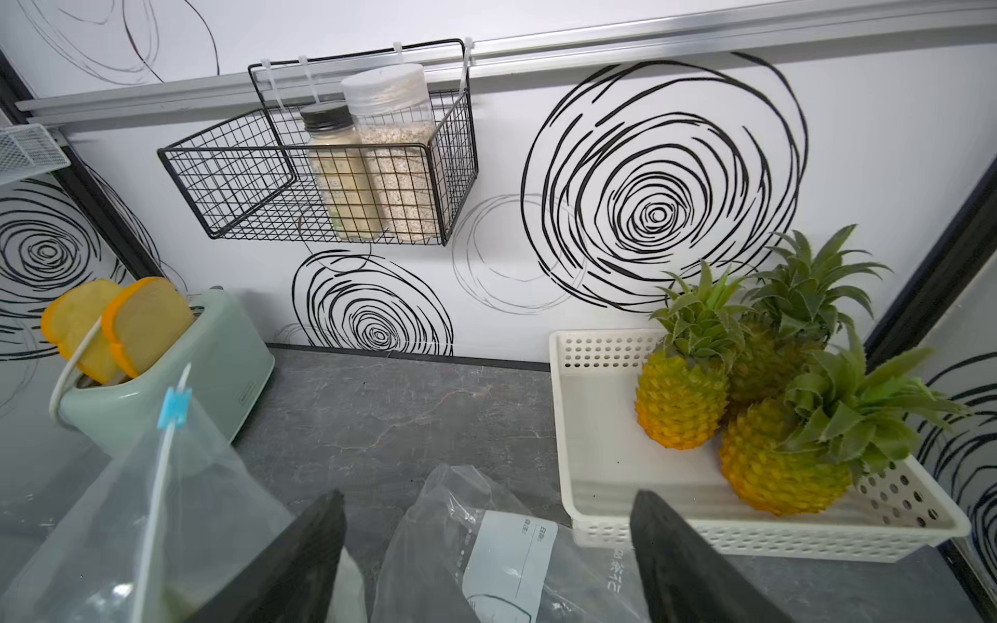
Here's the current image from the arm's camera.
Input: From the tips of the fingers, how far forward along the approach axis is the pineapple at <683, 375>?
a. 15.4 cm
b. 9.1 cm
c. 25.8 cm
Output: c.
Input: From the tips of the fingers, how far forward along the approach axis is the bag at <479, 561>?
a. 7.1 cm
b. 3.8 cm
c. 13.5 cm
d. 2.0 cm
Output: c.
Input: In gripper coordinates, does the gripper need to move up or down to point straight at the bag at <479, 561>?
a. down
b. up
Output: a.
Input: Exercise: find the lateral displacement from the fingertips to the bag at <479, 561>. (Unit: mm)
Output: 10 mm to the left
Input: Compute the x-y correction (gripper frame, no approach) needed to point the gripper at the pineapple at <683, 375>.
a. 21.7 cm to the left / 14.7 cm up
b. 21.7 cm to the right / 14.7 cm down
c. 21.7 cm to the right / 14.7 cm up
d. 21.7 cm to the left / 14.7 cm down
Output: b.
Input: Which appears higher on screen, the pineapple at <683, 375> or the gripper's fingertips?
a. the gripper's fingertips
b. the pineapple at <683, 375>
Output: b.
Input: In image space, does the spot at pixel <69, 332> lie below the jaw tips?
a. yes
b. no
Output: b.
